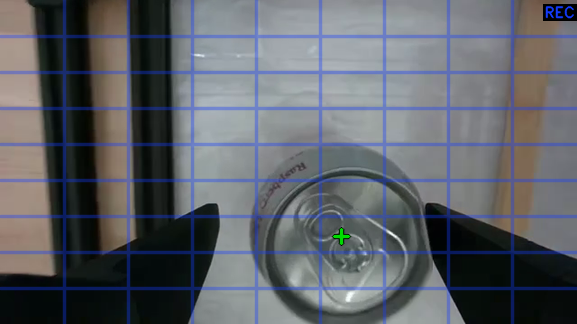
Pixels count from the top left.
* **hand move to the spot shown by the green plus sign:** right 0.8 centimeters, down 0.4 centimeters and back 0.8 centimeters
